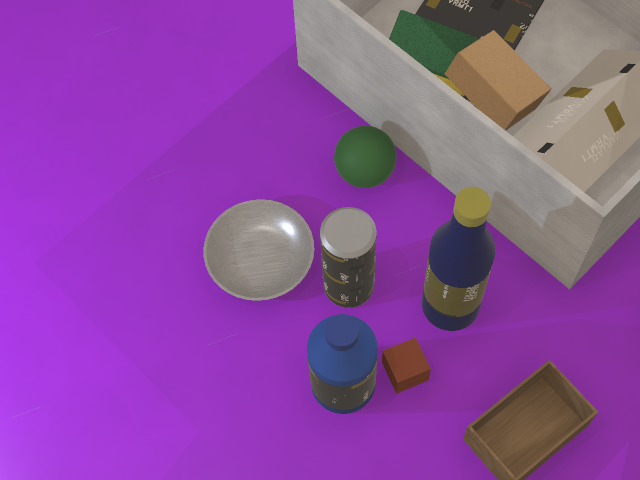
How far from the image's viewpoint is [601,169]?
1.130 m

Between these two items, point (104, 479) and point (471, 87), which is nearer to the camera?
point (104, 479)

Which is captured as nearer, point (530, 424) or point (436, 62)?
point (530, 424)

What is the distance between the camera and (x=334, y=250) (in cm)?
100.9

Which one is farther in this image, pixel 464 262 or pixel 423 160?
pixel 423 160

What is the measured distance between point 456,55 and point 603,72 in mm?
156

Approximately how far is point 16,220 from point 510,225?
0.529 metres

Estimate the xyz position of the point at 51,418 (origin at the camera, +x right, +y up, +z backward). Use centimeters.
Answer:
(-26.8, -17.8, -108.6)

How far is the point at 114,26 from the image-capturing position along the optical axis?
1285mm

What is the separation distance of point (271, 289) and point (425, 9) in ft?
1.277

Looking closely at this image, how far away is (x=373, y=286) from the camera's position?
1.120 meters

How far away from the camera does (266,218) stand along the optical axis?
1.162 m

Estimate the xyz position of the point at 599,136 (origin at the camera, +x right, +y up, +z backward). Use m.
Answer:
(0.287, 0.106, -1.120)

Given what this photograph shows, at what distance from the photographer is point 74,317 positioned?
1.131 m

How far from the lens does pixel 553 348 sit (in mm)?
1102

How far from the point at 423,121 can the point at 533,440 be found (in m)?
0.336

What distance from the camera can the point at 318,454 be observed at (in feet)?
3.489

